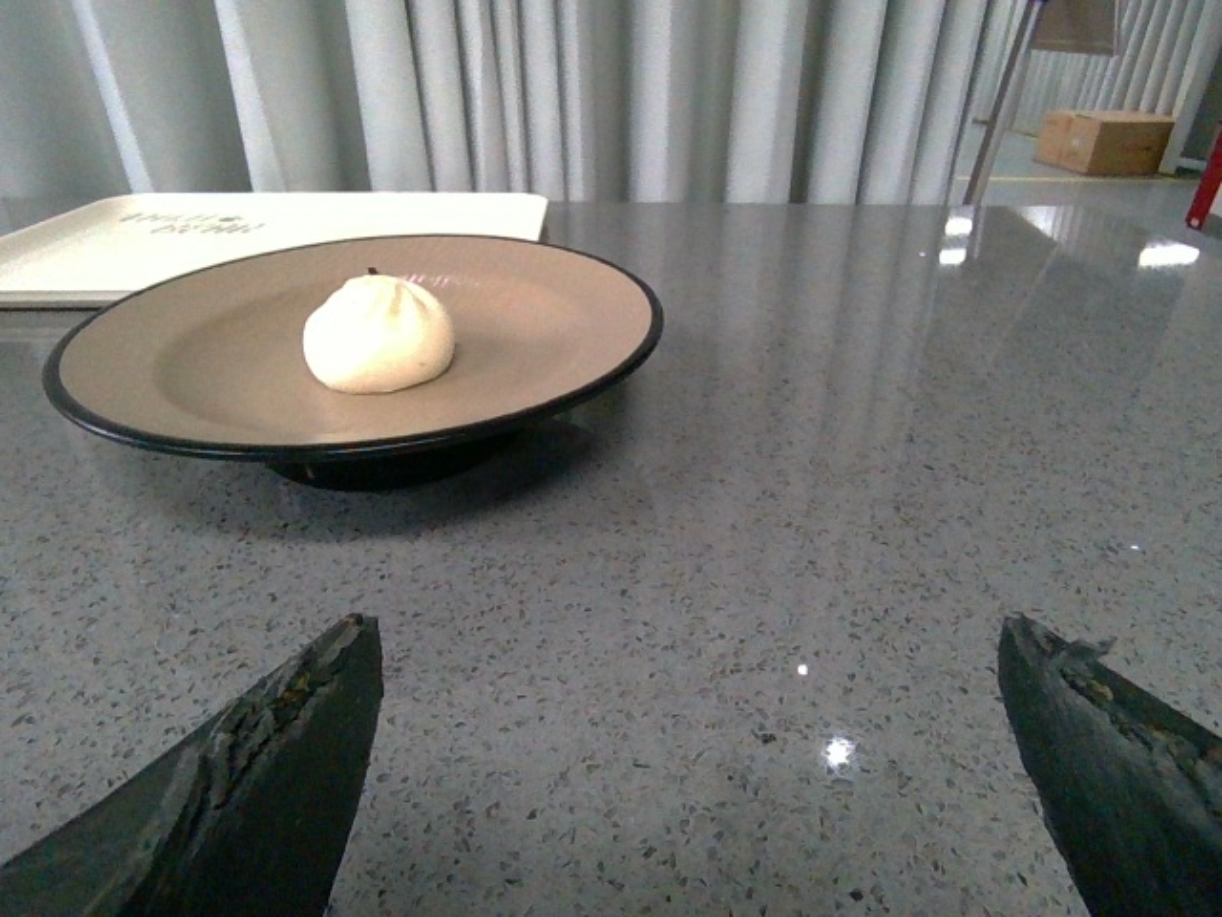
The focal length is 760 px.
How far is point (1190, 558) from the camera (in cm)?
24.6
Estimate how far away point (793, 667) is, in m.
0.205
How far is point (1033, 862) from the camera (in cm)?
15.8
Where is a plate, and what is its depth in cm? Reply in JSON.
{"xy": [193, 367], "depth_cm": 30.3}
